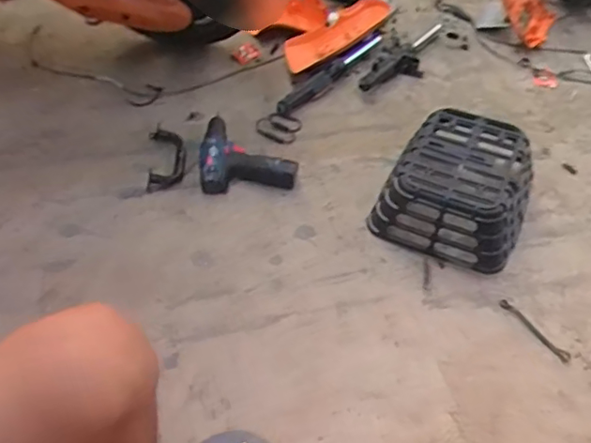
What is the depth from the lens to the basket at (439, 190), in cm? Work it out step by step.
Edges: (481, 115), (433, 257)
Real size across the view ≈ 27.3 cm
Apparent size = √((481 - 433)² + (257 - 115)²) = 150 px
Focal length ≈ 570 px
Distance = focal length × real size / apparent size = 570 × 27.3 / 150 = 103.7 cm
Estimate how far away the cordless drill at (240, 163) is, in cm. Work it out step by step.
Edges: (198, 163), (298, 163)
Real size across the view ≈ 19.1 cm
Apparent size = 298 - 198 = 100 px
Distance = focal length × real size / apparent size = 570 × 19.1 / 100 = 108.9 cm
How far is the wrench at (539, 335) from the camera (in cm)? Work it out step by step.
Edges: (501, 299), (569, 360)
Real size across the view ≈ 15.1 cm
Apparent size = √((569 - 501)² + (360 - 299)²) = 91 px
Distance = focal length × real size / apparent size = 570 × 15.1 / 91 = 94.6 cm
